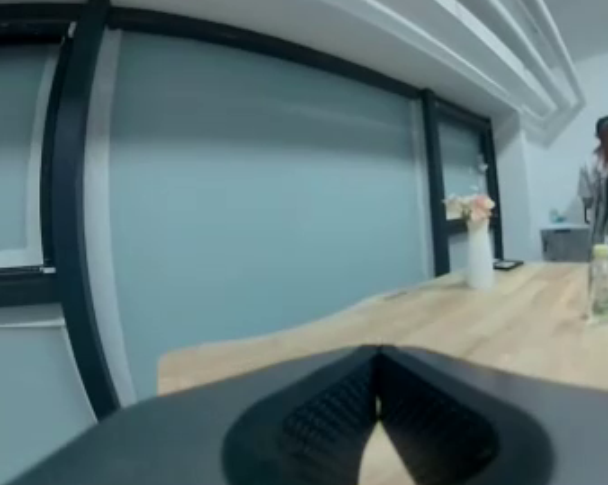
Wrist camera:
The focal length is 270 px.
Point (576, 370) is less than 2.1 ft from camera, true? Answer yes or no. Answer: Yes
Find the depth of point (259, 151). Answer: About 3.6 ft
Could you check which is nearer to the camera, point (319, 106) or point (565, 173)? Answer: Point (319, 106)
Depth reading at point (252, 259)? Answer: About 3.6 ft
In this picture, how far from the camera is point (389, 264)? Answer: About 4.7 ft
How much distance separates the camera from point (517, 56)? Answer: About 4.0 ft
